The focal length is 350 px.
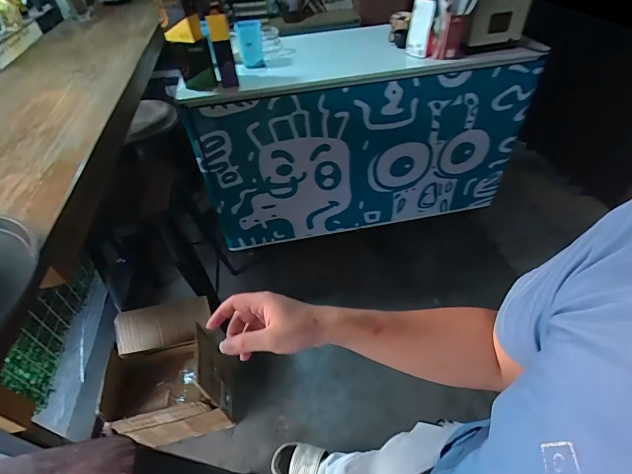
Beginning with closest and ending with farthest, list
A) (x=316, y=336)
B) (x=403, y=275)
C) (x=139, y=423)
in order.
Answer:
1. (x=316, y=336)
2. (x=139, y=423)
3. (x=403, y=275)

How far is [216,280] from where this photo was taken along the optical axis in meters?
1.786

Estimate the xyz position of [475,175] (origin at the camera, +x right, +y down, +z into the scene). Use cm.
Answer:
(80.8, -31.0, 176.2)

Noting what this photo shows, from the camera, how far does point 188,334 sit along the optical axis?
1.292 m

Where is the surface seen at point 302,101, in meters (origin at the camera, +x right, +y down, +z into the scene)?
(-0.052, -0.516, 1.326)

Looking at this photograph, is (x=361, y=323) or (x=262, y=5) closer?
(x=361, y=323)

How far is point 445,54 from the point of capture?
1311 mm

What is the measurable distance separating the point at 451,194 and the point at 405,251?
423 millimetres

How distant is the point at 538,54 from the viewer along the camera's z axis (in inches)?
52.90

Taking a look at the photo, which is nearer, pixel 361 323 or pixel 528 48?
pixel 361 323

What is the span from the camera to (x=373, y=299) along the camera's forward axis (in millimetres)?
2194

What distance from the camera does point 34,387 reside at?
1.005 meters

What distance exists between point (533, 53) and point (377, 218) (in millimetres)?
957

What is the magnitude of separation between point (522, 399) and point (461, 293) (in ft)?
6.429

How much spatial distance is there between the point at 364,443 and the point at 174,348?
811mm

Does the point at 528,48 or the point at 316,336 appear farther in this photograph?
the point at 528,48

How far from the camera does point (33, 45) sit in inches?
54.35

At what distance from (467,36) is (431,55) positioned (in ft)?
0.431

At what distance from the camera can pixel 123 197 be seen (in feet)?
4.255

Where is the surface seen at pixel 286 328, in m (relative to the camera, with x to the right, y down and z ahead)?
(-0.033, 0.103, 0.390)

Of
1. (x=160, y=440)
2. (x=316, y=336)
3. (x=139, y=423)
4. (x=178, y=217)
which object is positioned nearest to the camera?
(x=316, y=336)

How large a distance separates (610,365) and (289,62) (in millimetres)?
1578

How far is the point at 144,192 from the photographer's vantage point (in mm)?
1340
